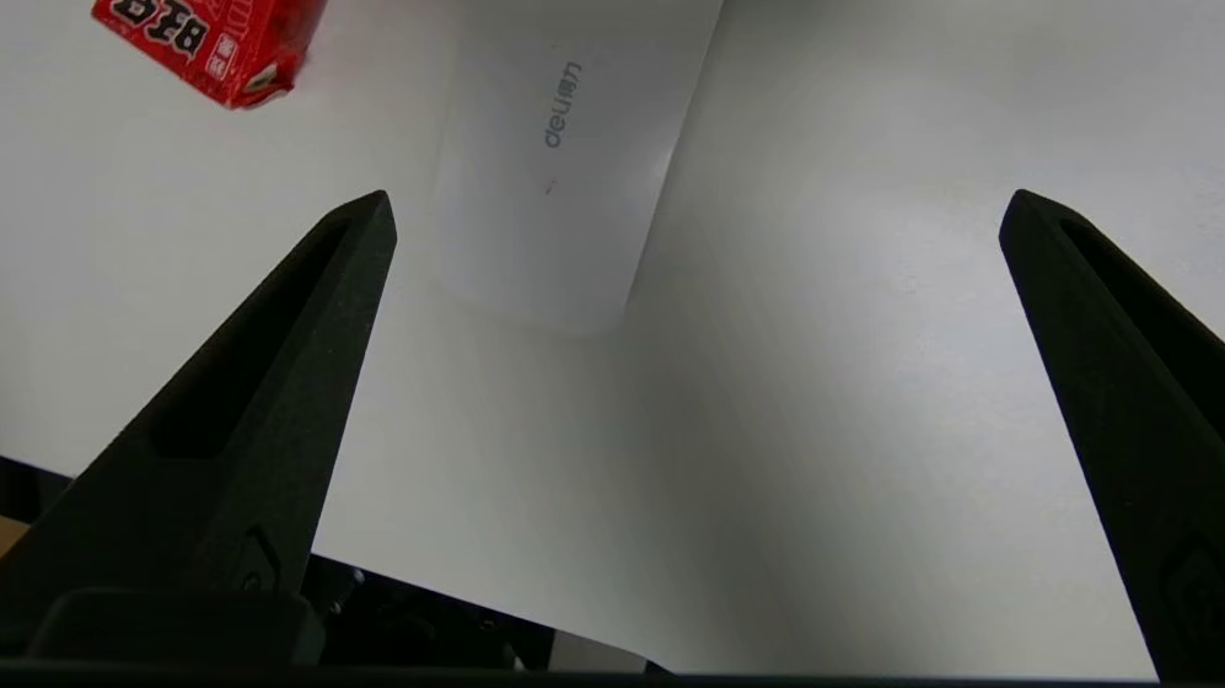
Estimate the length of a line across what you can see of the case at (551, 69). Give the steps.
Physical size ≈ 7.1 cm
Edges: (463, 43), (687, 110)
Size in the image = √((687 - 463)² + (110 - 43)²) = 234 px
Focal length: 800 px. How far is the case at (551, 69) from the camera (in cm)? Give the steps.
Distance from the camera = focal length · physical size / size in the image = 800 · 7.1 / 234 = 24.3 cm
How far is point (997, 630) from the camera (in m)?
0.269
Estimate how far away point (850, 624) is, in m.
0.278
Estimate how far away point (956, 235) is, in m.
0.234
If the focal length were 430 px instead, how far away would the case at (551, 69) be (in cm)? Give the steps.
Distance from the camera = focal length · physical size / size in the image = 430 · 7.1 / 234 = 13.0 cm
